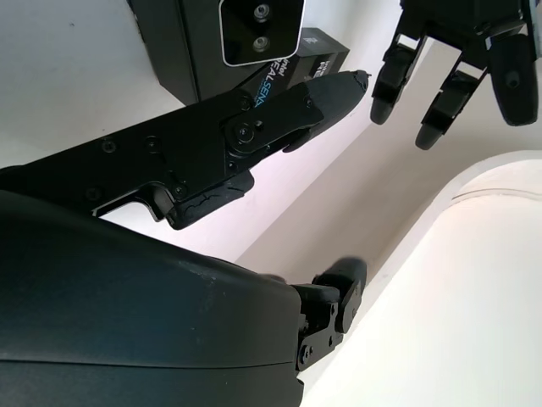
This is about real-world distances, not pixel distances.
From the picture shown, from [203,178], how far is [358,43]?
383 millimetres

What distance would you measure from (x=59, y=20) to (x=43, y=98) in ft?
0.114

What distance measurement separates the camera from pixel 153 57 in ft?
0.554

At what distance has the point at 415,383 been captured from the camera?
2.560 ft

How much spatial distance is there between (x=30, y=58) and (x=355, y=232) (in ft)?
3.076

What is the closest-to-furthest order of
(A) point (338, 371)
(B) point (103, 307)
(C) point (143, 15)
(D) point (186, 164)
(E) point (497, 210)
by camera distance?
1. (B) point (103, 307)
2. (D) point (186, 164)
3. (C) point (143, 15)
4. (A) point (338, 371)
5. (E) point (497, 210)

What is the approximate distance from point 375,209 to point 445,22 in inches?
32.89

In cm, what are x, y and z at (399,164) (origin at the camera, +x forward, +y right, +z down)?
(103.9, 37.8, -12.6)

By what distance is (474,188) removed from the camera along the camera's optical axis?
983 millimetres

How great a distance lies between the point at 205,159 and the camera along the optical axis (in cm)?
8.6

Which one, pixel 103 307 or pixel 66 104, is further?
pixel 66 104

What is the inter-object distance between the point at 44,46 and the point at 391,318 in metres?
0.878

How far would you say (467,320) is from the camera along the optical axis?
2.820 feet

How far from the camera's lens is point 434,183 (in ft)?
3.339

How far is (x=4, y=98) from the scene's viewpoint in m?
0.133

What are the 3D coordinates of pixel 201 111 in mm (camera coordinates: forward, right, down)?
(86, -20, -24)

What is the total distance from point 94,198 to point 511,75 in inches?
8.02

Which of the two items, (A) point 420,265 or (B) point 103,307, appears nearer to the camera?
(B) point 103,307

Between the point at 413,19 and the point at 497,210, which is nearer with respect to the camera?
the point at 413,19

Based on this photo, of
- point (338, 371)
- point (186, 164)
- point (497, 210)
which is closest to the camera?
point (186, 164)

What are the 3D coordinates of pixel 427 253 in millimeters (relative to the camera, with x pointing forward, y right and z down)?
(924, 415, 138)

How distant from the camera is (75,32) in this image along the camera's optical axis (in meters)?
0.136

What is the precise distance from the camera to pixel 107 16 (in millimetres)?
142
